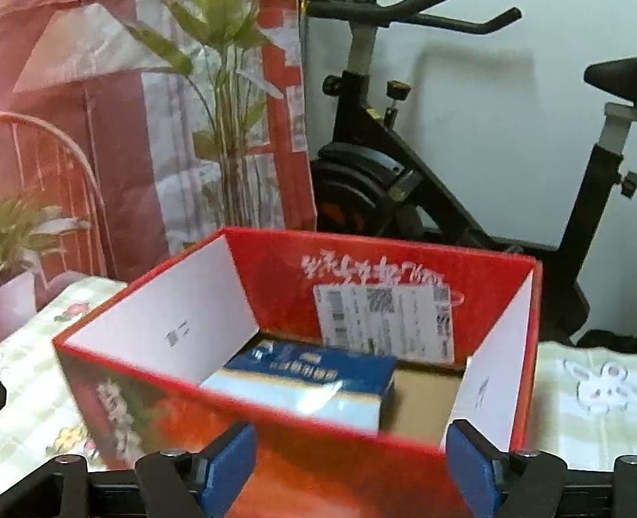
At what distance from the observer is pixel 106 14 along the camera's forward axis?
66.2cm

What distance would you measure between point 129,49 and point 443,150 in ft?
2.929

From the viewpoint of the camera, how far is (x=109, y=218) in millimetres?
764

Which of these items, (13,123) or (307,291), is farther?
(13,123)

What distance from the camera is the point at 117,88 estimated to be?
2.358ft

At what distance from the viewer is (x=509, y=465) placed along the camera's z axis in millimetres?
86

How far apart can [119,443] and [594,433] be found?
1.264 ft

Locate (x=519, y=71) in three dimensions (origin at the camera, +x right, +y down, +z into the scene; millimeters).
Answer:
(503, -497, 1101)

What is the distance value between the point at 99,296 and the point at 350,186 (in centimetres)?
68.4

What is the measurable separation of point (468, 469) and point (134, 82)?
810mm

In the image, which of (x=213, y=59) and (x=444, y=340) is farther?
(x=213, y=59)

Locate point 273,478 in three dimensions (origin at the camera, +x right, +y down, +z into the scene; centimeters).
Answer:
(-2.6, 11.9, 24.6)

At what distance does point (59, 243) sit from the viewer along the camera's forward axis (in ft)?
2.285

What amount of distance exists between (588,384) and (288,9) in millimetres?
926

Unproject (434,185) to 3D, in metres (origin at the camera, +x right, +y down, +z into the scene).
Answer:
(0.259, -0.171, 1.067)

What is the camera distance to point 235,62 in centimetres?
89.3

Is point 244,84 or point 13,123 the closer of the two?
point 13,123

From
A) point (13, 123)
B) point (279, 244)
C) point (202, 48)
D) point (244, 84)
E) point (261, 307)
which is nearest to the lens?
point (279, 244)

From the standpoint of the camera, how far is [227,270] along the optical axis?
1.609 ft

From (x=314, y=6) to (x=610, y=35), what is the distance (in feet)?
2.321

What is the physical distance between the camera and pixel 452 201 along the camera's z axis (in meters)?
1.052

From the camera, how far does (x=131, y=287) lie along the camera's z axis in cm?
38.4

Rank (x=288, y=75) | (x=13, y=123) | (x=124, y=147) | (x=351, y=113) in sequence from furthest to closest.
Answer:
(x=351, y=113) → (x=288, y=75) → (x=124, y=147) → (x=13, y=123)
